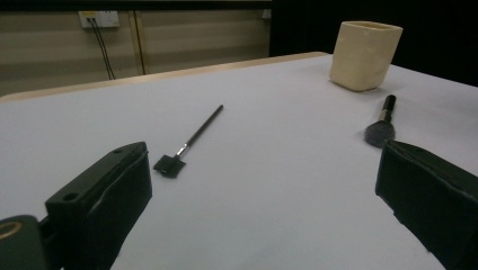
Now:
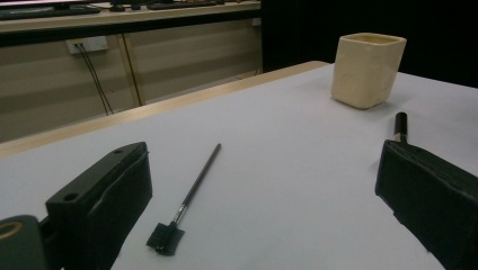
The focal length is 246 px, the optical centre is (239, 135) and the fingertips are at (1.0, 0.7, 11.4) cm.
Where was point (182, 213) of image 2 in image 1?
[185, 150]
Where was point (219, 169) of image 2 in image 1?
[220, 124]
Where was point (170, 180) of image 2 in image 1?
[176, 127]
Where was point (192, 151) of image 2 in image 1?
[196, 109]
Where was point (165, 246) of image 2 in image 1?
[168, 171]
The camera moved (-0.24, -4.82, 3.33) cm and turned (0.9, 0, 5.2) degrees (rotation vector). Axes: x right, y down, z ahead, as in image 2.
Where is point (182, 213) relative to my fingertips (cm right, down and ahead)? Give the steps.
Match in image 1: (185, 150)
Lens distortion: small
Corrected for the turn = (185, 150) rotated by (-0.9, 0, -5.2) degrees = (187, 159)
Shift in y = 159 - 213 = -54 px
Pixels from centre = 159 - 135 = 24 px
Depth = (focal length * move down - pixels from centre * move ahead) / shift = (246 * (-4.82) - 24 * 3.33) / (-54) = (-1185.72 - 79.92) / (-54) = -1265.64 / (-54) = 23.4 cm
Right of the camera = (x - centre x) * depth / focal length = (182 - 239) * 23.4 / 246 = -5.4 cm
Down from the camera = (y - centre y) * depth / focal length = (213 - 135) * 23.4 / 246 = 7.4 cm
Offset = (right, down, depth) - fingertips = (-5.4, 7.4, 23.4) - (1.0, 0.7, 11.4) = (-6.4, 6.7, 12.0) cm
Between the fingers? no
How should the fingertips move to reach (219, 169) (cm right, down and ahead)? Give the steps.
Match in image 1: (220, 124)
Lens distortion: small
Corrected for the turn = (220, 124) rotated by (-0.9, 0, -5.2) degrees = (219, 130)
Shift in y = 130 - 169 = -39 px
Pixels from centre = 130 - 135 = -5 px
Depth = (focal length * move down - pixels from centre * move ahead) / shift = (246 * (-4.82) - (-5) * 3.33) / (-39) = (-1185.72 - (-16.65)) / (-39) = -1169.07 / (-39) = 30.0 cm
Right of the camera = (x - centre x) * depth / focal length = (219 - 239) * 30.0 / 246 = -2.4 cm
Down from the camera = (y - centre y) * depth / focal length = (169 - 135) * 30.0 / 246 = 4.1 cm
Offset = (right, down, depth) - fingertips = (-2.4, 4.1, 30.0) - (1.0, 0.7, 11.4) = (-3.4, 3.4, 18.6) cm
Between the fingers? no
